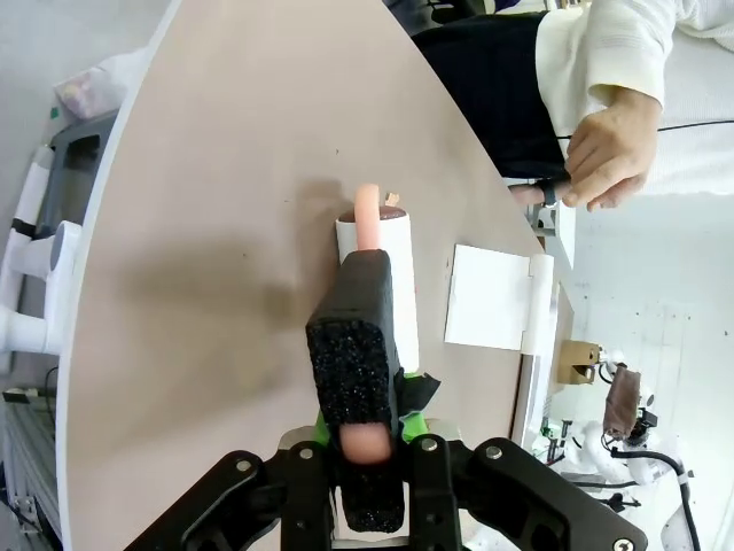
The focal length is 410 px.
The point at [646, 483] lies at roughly 96 centimeters from the camera.
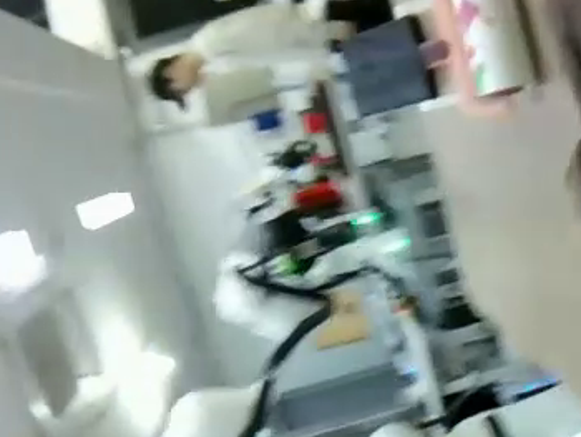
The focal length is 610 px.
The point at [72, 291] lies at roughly 335 centimeters from the camera.
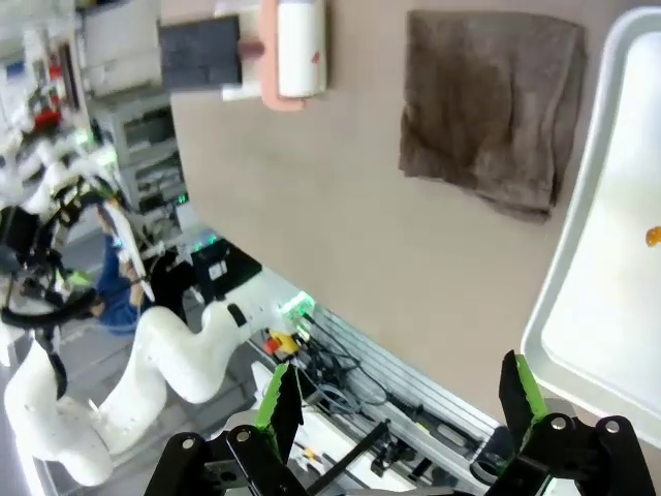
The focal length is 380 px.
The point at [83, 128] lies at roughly 163 centimeters from the camera.
